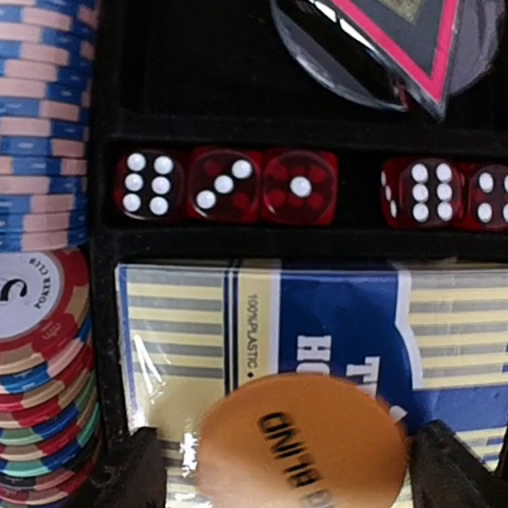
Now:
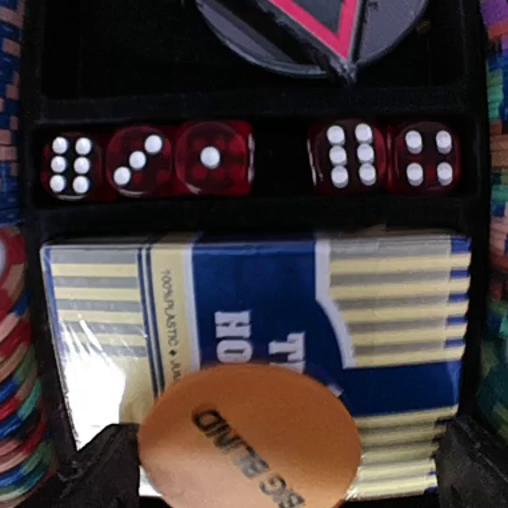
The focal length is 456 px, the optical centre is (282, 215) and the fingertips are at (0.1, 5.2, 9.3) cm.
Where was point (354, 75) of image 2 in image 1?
[443, 118]
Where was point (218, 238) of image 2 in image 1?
[300, 265]
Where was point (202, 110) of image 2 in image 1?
[287, 137]
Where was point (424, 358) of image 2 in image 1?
[484, 381]
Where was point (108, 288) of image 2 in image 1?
[189, 310]
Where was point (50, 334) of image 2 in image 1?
[118, 355]
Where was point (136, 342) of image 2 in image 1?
[214, 363]
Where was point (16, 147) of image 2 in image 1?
[87, 160]
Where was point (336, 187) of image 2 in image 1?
[417, 222]
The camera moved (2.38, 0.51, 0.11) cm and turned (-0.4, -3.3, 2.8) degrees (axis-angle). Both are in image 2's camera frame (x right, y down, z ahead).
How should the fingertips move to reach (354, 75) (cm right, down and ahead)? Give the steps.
Same point in image 1: (443, 118)
Lens distortion: significant, but it mostly cancels in the depth
Corrected for the turn = (443, 118) rotated by (0.4, 3.3, -2.8) degrees = (468, 104)
Disparity in x = 468 - 354 = 114 px
Pixels from centre = 468 - 282 = 186 px
Depth = (focal length * move right - pixels from centre * move ahead) / disparity = (456 * 2.38 - 186 * 0.11) / 114 = (1085.28 - 20.46) / 114 = 1064.82 / 114 = 9.3 cm
Right of the camera = (x - centre x) * depth / focal length = (354 - 282) * 9.3 / 456 = 1.5 cm
Down from the camera = (y - centre y) * depth / focal length = (75 - 215) * 9.3 / 456 = -2.9 cm
Offset = (right, down, depth) - fingertips = (1.5, -2.9, 9.3) - (0.1, 5.2, 9.3) = (1.4, -8.1, 0.0) cm
Would the fingertips close on that exact spot? no
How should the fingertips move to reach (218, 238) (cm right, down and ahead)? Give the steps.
Same point in image 1: (300, 265)
Lens distortion: small
Corrected for the turn = (300, 265) rotated by (0.4, 3.3, -2.8) degrees = (329, 260)
Disparity in x = 329 - 218 = 111 px
Pixels from centre = 329 - 282 = 47 px
Depth = (focal length * move right - pixels from centre * move ahead) / disparity = (456 * 2.38 - 47 * 0.11) / 111 = (1085.28 - 5.17) / 111 = 1080.11 / 111 = 9.7 cm
Right of the camera = (x - centre x) * depth / focal length = (218 - 282) * 9.7 / 456 = -1.4 cm
Down from the camera = (y - centre y) * depth / focal length = (238 - 215) * 9.7 / 456 = 0.5 cm
Offset = (right, down, depth) - fingertips = (-1.4, 0.5, 9.7) - (0.1, 5.2, 9.3) = (-1.5, -4.7, 0.4) cm
Would the fingertips close on that exact spot? no
